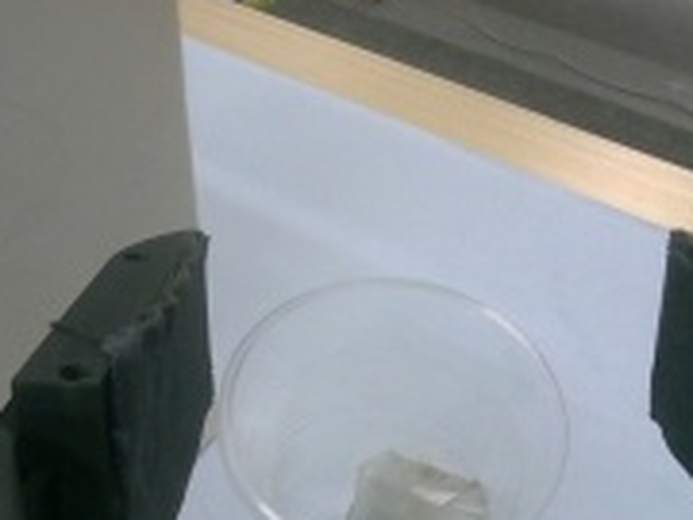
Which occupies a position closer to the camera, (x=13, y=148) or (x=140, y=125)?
(x=13, y=148)

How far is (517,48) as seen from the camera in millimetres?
1636

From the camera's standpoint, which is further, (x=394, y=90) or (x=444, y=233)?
(x=394, y=90)

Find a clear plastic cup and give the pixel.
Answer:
[390,444]

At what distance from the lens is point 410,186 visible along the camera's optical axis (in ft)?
1.183

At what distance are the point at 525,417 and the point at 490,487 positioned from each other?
0.027 m

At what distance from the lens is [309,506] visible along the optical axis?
0.737 ft

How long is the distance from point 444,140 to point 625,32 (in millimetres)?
1477

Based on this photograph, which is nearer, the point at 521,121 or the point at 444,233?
the point at 444,233

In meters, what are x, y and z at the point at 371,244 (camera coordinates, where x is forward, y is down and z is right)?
(0.335, -0.006, 0.010)

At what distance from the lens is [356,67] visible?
454 mm

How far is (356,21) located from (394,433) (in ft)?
5.072

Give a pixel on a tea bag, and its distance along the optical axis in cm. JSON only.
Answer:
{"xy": [417, 506], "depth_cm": 20.6}

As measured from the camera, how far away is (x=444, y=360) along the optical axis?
196mm

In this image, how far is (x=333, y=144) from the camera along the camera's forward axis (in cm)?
38.0

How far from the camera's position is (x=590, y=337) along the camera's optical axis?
30.6 cm

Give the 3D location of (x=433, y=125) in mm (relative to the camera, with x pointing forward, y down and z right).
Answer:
(417, -68, 43)

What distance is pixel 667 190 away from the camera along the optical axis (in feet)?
1.294

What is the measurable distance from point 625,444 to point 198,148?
21.6 cm
